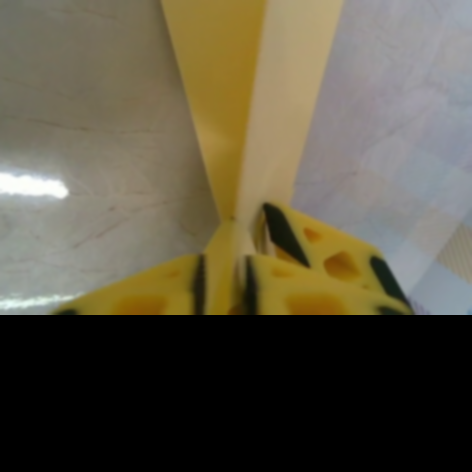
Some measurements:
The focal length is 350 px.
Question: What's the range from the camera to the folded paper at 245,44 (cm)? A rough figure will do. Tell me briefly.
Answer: 12cm or so.

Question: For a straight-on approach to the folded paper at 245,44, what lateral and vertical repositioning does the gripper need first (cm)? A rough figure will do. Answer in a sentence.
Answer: Move the gripper 1cm to the right and 5cm up.

